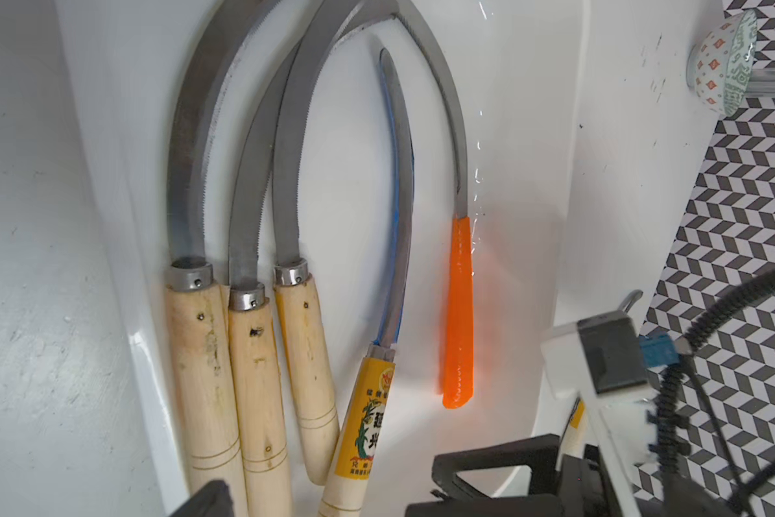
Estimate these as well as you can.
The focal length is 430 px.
Input: Is the orange-handled sickle located at (458, 314) inside 50 centimeters of the manipulator's finger tips?
Output: Yes
